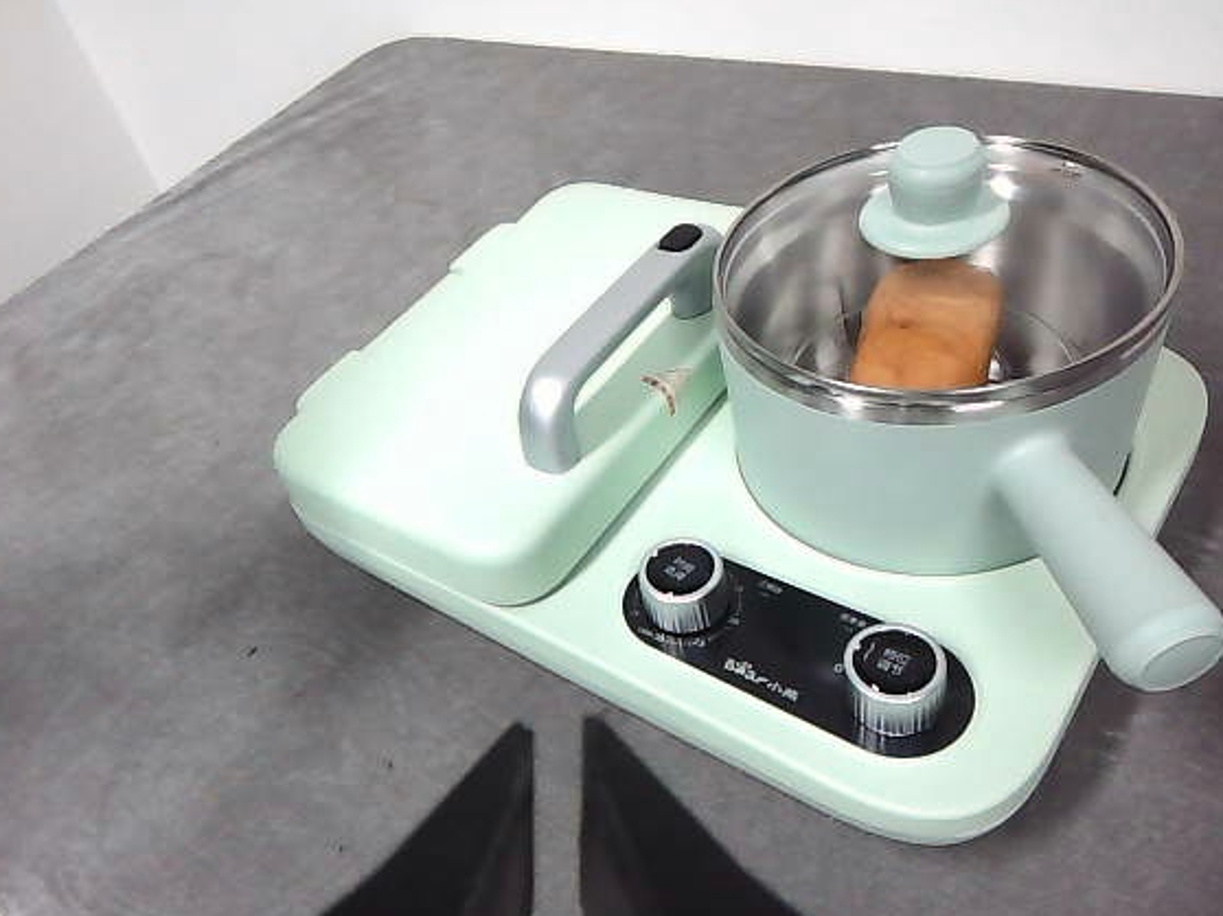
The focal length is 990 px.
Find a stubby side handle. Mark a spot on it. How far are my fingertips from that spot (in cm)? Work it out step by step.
Where the fingertips would meet: at (560, 755), depth ≈ 12.3 cm
Stubby side handle: at (1105, 573), depth ≈ 28.6 cm
Forward = object depth − fingertip depth = 28.6 − 12.3 = 16.3 cm
Right of the fingertips ≈ 15.8 cm
Down from the fingertips ≈ -1.4 cm
Total distance = √(forward² + right² + down²) = √(16.3² + 15.8² + (-1.4)²) = 22.7 cm
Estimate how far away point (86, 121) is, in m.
1.45
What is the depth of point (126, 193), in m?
1.54
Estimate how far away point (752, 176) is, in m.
0.70
